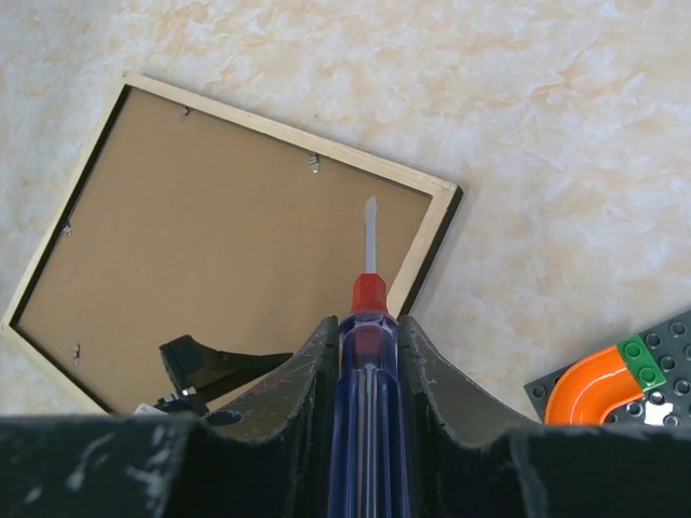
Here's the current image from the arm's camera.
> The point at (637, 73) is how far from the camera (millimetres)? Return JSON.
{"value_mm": 326}
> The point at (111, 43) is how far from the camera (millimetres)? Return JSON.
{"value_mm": 618}
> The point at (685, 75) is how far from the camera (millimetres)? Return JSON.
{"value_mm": 312}
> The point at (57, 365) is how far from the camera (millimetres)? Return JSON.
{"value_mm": 538}
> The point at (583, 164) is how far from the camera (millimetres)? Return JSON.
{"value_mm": 331}
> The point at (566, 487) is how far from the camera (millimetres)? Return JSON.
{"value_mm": 30}
